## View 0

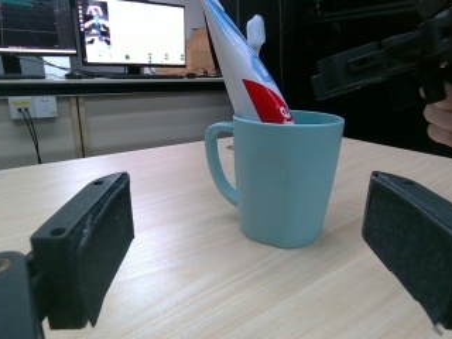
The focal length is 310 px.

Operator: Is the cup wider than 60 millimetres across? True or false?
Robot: true
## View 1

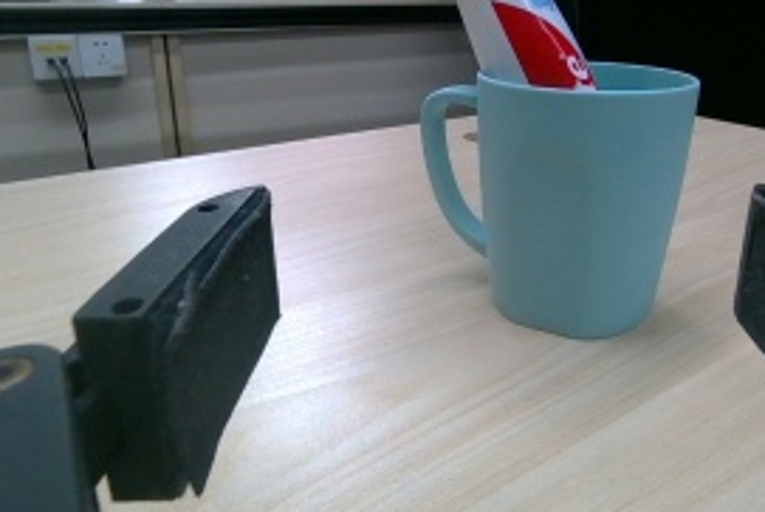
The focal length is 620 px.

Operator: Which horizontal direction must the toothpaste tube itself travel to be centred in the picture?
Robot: left
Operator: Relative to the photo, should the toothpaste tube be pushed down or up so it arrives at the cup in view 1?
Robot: down
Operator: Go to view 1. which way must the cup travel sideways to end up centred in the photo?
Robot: left
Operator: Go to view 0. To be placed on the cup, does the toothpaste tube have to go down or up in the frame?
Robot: down
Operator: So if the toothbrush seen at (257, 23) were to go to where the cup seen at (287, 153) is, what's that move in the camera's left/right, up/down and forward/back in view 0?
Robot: right 12 millimetres / down 131 millimetres / back 75 millimetres
